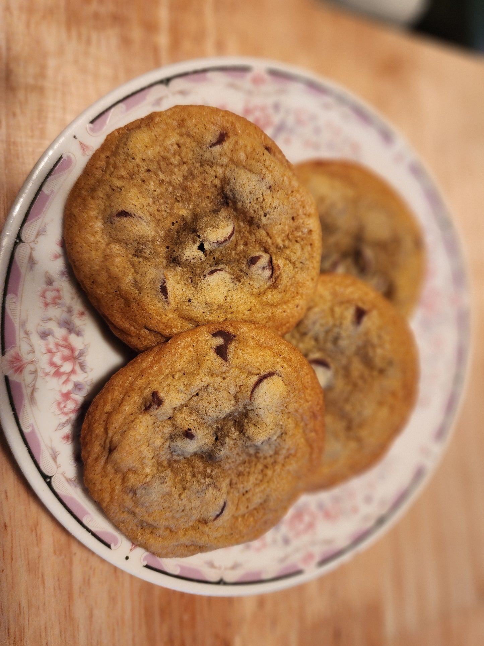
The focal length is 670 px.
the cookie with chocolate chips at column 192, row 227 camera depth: 229 millimeters
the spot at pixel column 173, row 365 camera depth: 223 millimeters
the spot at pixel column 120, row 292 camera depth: 225 millimeters
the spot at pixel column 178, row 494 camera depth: 229 millimeters
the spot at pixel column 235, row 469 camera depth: 237 millimeters
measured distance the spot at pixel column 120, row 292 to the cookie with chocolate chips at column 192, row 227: 33 millimeters
